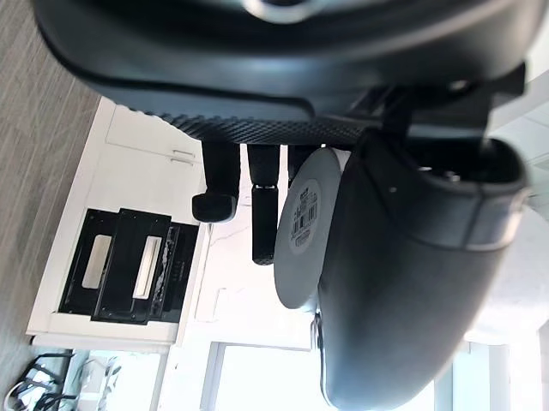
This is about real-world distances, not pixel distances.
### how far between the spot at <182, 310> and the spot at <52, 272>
690 mm.

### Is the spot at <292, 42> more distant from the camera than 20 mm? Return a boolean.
True

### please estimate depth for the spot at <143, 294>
1215 mm.

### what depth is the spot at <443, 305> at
49 mm.

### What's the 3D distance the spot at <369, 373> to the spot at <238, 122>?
74 mm.

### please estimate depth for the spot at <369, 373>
60 mm.

